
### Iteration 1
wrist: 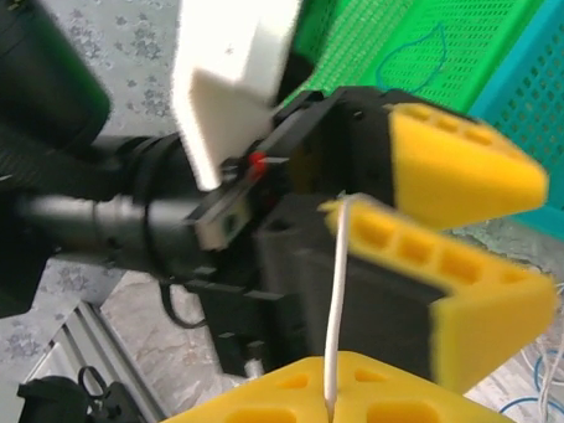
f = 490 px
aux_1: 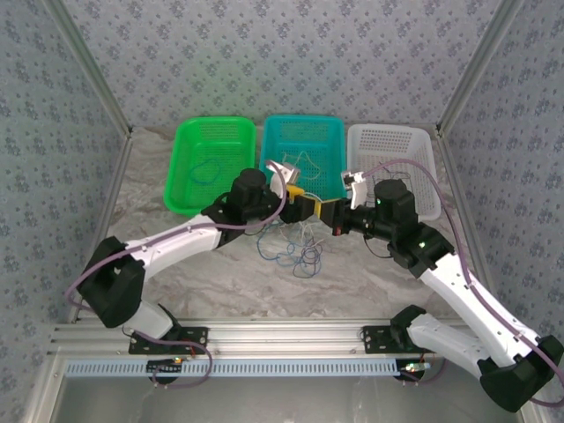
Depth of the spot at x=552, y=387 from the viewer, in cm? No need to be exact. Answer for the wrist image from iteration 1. That's 31 cm.

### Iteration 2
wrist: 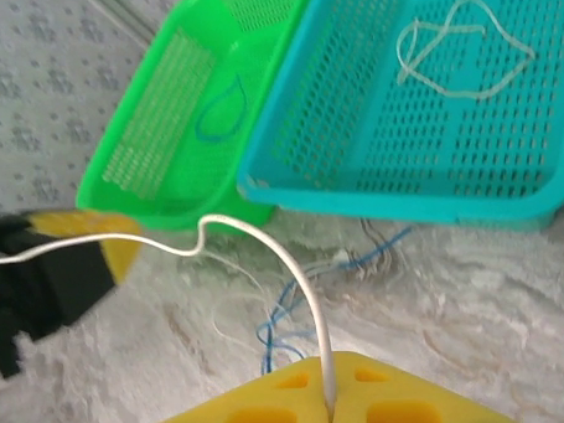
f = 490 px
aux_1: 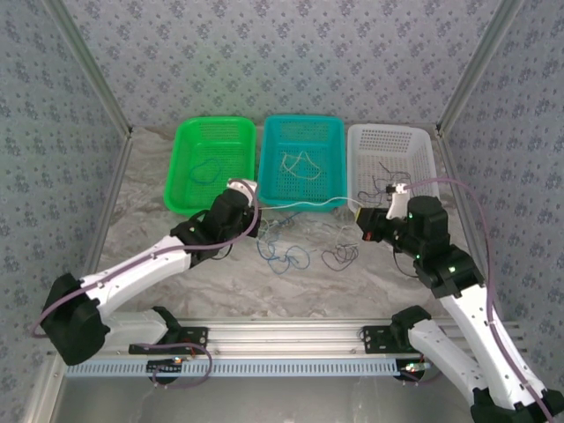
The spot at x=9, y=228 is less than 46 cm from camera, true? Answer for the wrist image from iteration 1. yes
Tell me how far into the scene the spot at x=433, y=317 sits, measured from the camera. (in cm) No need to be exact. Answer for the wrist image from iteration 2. Around 36 cm.

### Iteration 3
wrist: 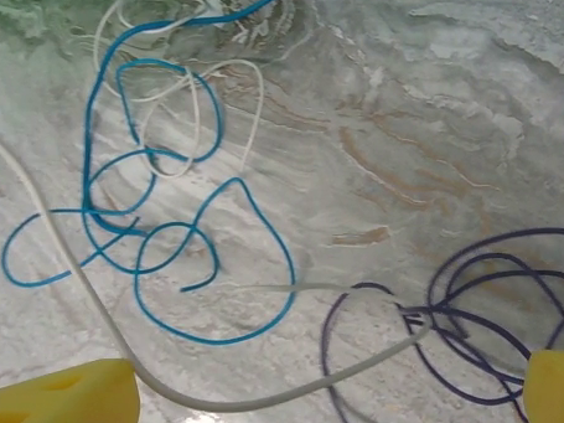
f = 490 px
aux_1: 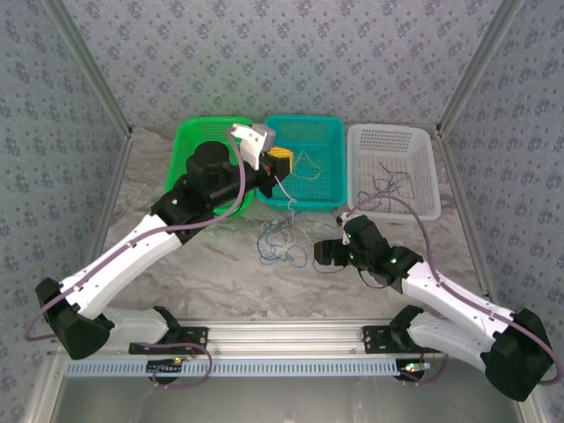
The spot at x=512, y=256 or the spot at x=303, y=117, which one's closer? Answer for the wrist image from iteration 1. The closer one is the spot at x=303, y=117.
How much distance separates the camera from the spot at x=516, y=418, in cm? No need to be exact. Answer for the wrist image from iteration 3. I'd say 16 cm.
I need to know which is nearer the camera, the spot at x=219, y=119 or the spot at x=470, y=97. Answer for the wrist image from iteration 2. The spot at x=470, y=97 is nearer.
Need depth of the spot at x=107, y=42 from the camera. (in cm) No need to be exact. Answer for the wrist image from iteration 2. Estimated at 90 cm.
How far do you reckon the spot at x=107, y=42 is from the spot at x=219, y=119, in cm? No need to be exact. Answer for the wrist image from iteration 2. My estimate is 39 cm.
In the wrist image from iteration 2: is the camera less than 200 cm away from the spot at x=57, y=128 yes
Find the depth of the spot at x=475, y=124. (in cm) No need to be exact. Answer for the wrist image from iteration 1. It's 18 cm away.
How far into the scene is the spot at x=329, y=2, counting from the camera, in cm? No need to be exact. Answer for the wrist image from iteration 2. 47 cm, roughly.
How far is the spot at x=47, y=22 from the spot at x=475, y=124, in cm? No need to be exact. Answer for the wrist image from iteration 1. Straight line: 15 cm.
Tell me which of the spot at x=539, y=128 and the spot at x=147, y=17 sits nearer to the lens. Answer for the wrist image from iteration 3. The spot at x=539, y=128 is closest.
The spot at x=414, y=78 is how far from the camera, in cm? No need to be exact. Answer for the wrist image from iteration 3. It's 20 cm away.
